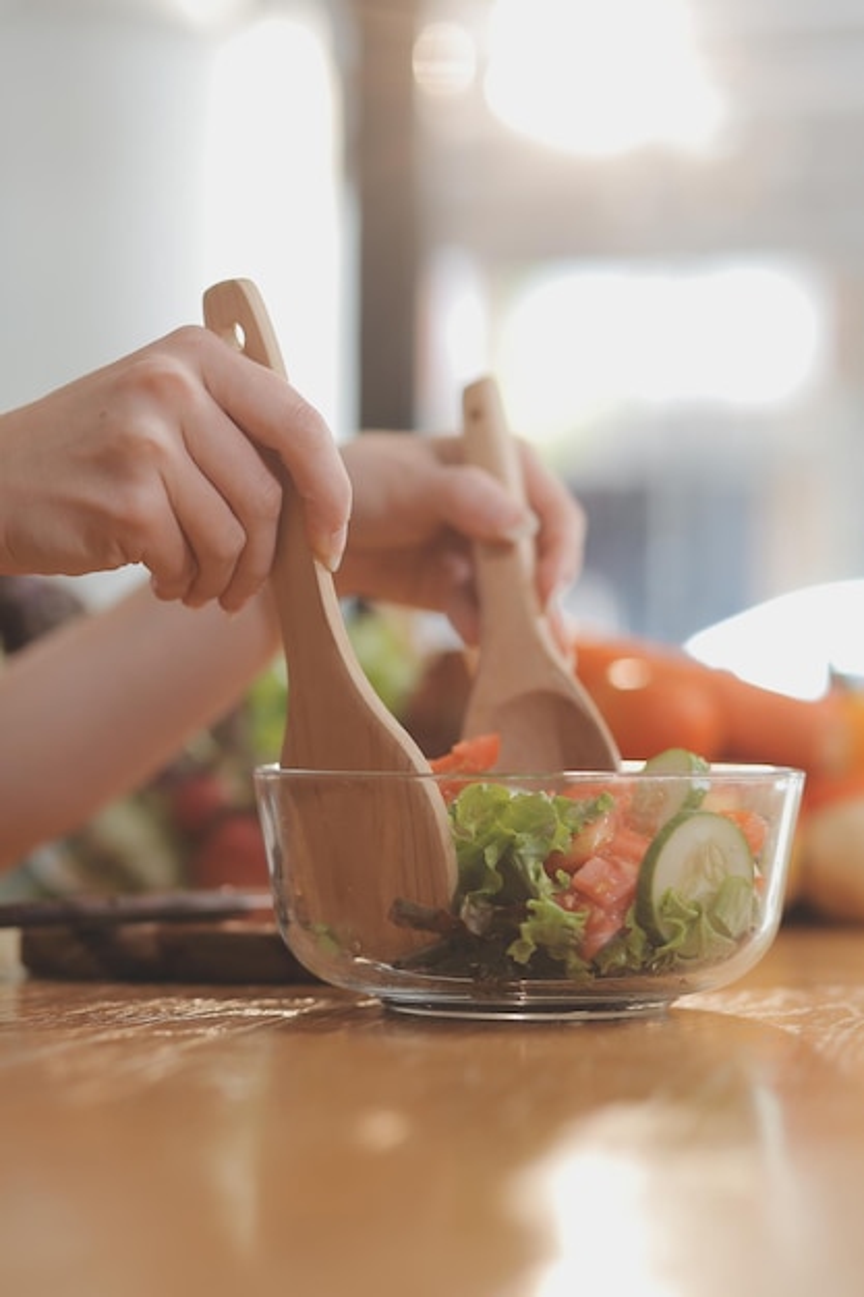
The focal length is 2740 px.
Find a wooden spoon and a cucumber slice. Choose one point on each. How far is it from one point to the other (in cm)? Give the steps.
Wooden spoon: at (340, 728), depth ≈ 111.5 cm
Cucumber slice: at (690, 865), depth ≈ 107.1 cm
Gap in the image plane ≈ 14.8 cm
Depth gap = 111.5 - 107.1 = 4.4 cm
Distance = sqrt(gap in the image plane^2 + depth gap^2) = sqrt(14.8^2 + 4.4^2) = 15.4 cm
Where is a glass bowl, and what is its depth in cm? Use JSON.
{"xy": [537, 887], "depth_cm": 104.2}
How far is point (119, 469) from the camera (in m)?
1.08
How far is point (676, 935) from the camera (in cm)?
106.4
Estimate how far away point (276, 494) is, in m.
1.11
